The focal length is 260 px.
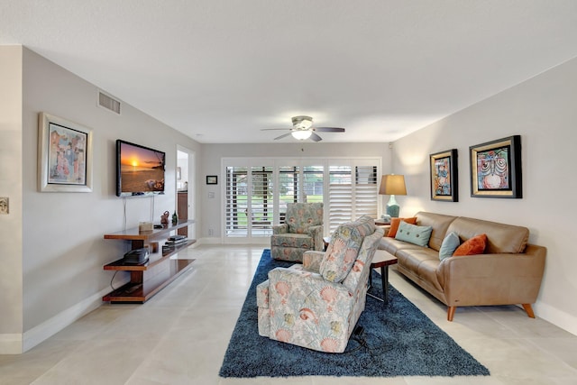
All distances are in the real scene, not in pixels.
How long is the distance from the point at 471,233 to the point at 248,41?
130 inches

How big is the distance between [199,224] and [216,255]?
1351 millimetres

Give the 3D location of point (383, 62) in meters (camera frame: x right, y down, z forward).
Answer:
(0.87, -1.19, 2.40)

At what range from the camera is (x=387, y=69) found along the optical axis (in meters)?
2.55

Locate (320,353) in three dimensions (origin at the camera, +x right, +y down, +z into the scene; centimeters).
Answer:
(26, 129, 209)

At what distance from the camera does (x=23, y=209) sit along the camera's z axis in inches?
85.5

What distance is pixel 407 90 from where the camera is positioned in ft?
10.1

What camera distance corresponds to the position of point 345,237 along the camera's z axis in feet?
6.77

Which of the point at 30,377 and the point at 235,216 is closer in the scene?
the point at 30,377

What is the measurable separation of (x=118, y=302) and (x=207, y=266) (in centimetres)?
161

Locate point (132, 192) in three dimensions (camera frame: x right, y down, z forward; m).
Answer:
(-2.09, 0.00, 3.50)

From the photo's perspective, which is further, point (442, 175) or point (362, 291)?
point (442, 175)

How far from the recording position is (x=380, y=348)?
2.18m

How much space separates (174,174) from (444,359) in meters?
4.75

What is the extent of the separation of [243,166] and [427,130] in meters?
4.00

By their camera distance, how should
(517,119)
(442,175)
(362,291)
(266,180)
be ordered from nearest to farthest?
(362,291)
(517,119)
(442,175)
(266,180)

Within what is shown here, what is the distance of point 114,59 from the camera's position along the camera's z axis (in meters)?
2.35

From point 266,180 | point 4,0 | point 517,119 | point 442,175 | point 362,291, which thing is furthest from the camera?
point 266,180

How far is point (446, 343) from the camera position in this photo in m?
2.25

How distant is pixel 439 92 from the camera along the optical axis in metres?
3.14

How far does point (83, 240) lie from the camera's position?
277 cm

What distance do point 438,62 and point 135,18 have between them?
2490mm
